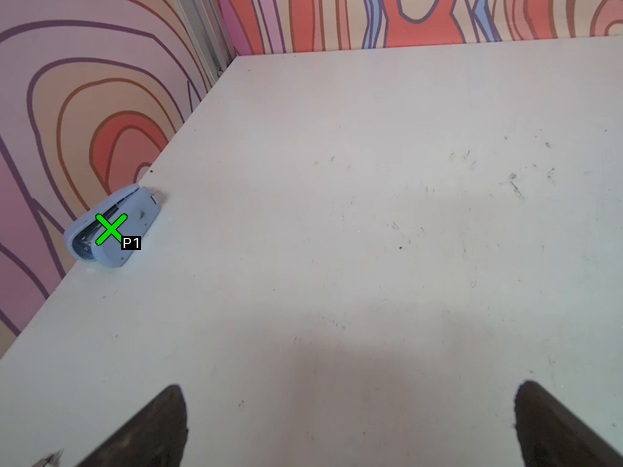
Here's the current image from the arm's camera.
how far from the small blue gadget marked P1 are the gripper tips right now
Approximately 20.4 cm
